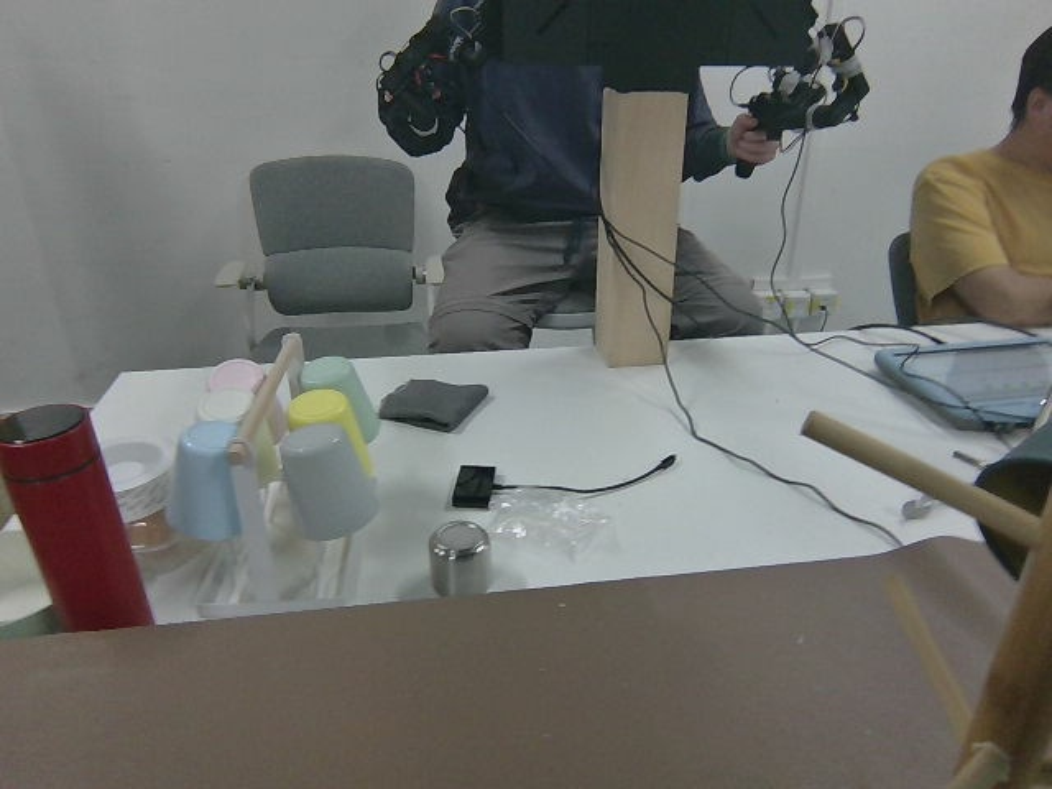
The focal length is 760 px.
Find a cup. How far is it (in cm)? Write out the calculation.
Position in the image: (334, 500)
Opposite edges: (315, 424), (342, 534)
Span in the image = sqrt((342 - 315)^2 + (534 - 424)^2) = 113 px
Actual span ≈ 9.4 cm
Distance = focal length * actual span / span in the image = 760 * 9.4 / 113 = 63.2 cm
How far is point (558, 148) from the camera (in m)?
1.397
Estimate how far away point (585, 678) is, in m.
0.482
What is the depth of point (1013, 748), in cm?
26.5
